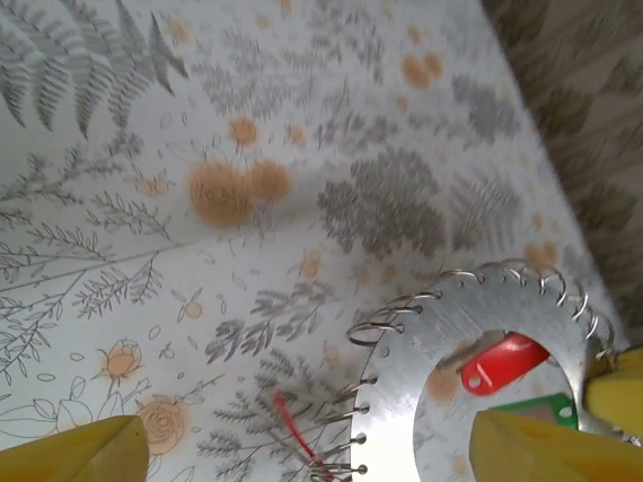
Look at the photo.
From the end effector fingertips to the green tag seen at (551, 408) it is 17.1 centimeters.
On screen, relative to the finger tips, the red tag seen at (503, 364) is higher.
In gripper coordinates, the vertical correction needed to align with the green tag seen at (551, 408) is 8.0 centimeters down.
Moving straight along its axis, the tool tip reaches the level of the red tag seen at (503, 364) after 9.8 centimeters.
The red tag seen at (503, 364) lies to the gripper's right.
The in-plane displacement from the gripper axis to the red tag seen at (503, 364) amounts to 9.4 centimeters right and 5.8 centimeters down.
